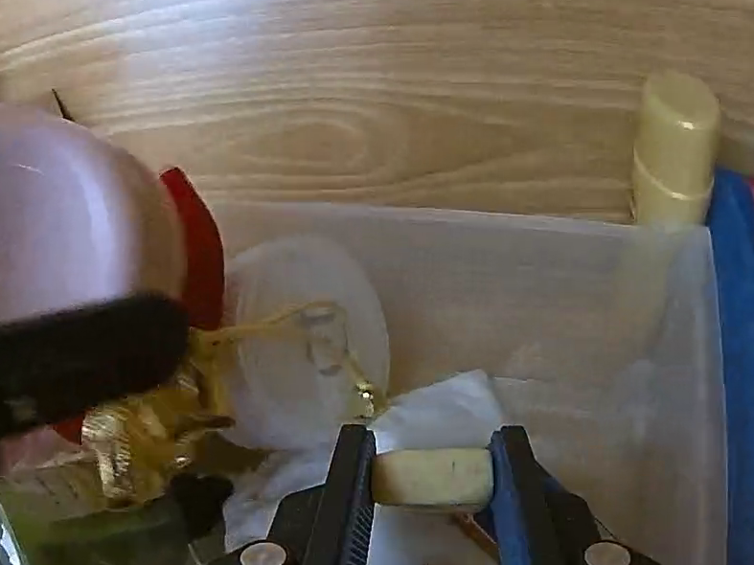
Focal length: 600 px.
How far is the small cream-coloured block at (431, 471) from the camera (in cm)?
12.4
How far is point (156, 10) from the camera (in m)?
0.212
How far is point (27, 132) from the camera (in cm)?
9.4
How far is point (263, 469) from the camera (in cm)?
16.6
